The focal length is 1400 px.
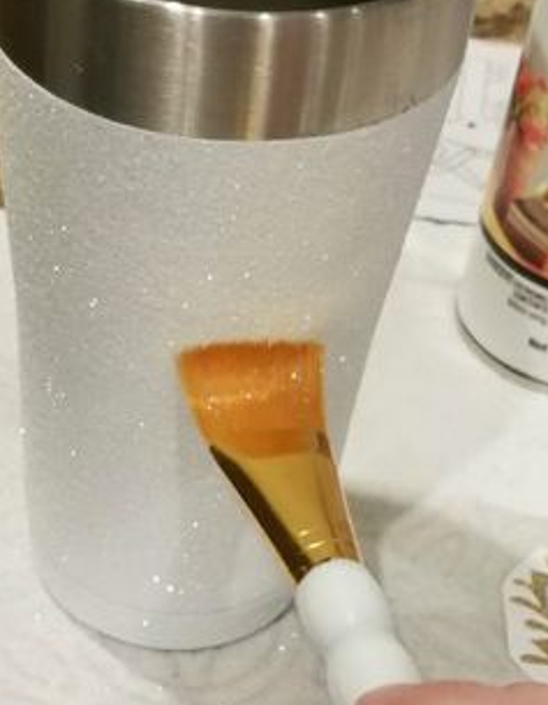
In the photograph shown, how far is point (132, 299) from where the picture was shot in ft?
0.94

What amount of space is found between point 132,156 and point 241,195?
0.07ft

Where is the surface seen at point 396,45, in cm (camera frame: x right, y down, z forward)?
(2, -6, 26)

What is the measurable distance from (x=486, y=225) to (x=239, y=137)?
0.61 ft

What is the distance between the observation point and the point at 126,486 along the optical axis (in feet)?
1.08

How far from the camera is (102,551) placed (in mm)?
345

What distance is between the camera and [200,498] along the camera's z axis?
1.07ft

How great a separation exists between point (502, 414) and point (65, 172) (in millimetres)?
203

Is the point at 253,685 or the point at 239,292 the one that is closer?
the point at 239,292

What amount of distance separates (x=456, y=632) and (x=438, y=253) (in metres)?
0.16

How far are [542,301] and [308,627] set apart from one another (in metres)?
0.18

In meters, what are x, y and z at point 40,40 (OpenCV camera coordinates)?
(-0.04, -0.06, 0.26)

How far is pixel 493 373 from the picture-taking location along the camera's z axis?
1.46 ft

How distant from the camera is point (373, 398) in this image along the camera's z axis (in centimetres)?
43

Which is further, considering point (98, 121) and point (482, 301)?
point (482, 301)

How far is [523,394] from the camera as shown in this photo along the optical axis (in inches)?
17.3

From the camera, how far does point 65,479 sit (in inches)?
13.3

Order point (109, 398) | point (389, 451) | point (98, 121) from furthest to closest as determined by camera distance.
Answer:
point (389, 451), point (109, 398), point (98, 121)

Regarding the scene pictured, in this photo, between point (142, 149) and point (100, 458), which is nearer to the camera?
point (142, 149)

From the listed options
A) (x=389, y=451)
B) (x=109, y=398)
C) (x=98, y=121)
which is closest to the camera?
(x=98, y=121)

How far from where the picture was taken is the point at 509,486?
16.2 inches

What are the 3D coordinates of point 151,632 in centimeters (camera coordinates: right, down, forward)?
(-3, 7, 36)

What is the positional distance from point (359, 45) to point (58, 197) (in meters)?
0.07
